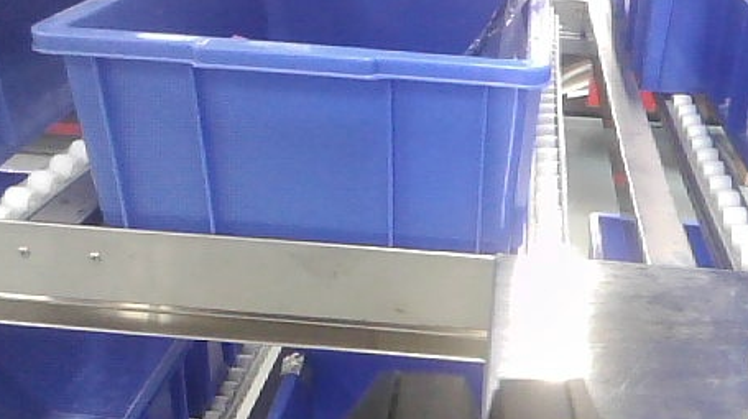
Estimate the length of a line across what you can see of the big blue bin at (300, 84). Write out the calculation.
True size: about 31.3 cm
Edge pixels: (70, 68), (535, 102)
Size in the image = sqrt((535 - 70)^2 + (102 - 68)^2) = 466 px
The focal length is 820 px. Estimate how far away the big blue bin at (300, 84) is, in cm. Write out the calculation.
Depth = focal length * true size / size in the image = 820 * 31.3 / 466 = 55.1 cm
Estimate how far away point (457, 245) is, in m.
0.605
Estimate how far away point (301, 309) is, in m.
0.646
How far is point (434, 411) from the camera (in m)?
0.105
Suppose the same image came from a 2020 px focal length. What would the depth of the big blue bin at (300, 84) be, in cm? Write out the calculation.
Depth = focal length * true size / size in the image = 2020 * 31.3 / 466 = 135.7 cm
